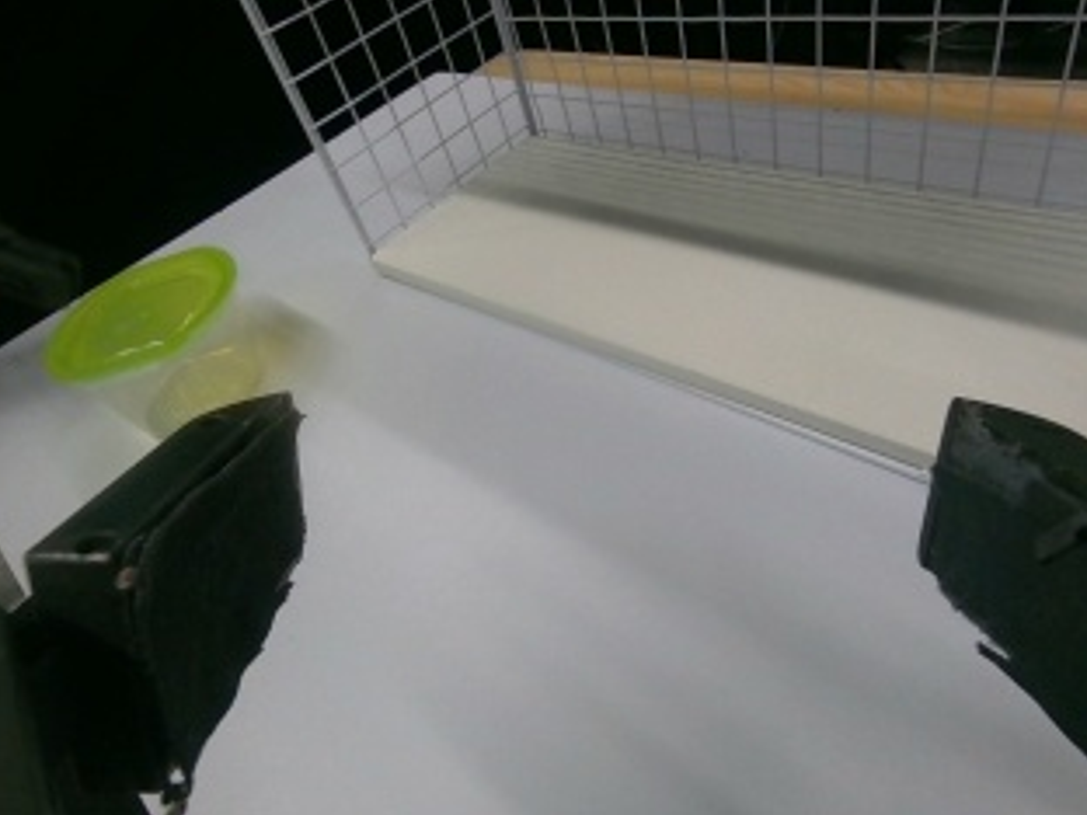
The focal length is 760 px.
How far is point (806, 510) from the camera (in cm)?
27.1
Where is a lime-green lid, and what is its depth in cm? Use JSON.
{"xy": [144, 315], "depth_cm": 39.2}
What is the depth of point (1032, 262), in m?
0.309
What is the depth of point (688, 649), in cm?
24.6
